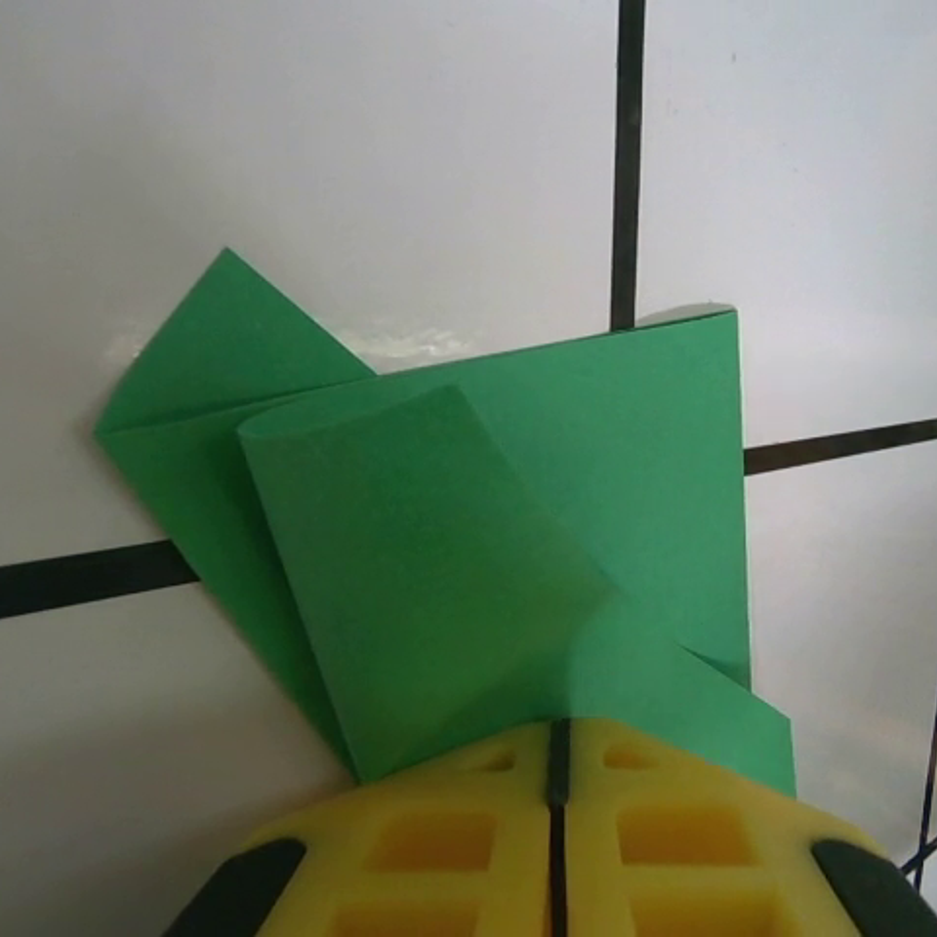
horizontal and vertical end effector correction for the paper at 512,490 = left 0.5 centimeters, then up 3.4 centimeters
